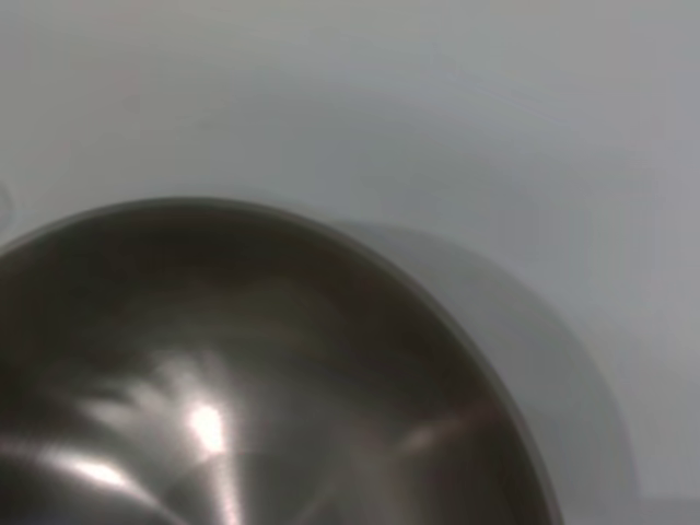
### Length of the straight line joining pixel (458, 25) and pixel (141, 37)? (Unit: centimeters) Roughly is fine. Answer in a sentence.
The segment joining pixel (458, 25) and pixel (141, 37) has a length of 16 centimetres.

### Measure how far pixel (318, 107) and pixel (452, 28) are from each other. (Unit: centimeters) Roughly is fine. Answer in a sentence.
distance from pixel (318, 107) to pixel (452, 28) is roughly 7 centimetres

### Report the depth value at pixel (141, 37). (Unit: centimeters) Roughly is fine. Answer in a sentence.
From the lens, pixel (141, 37) is about 33 centimetres away.

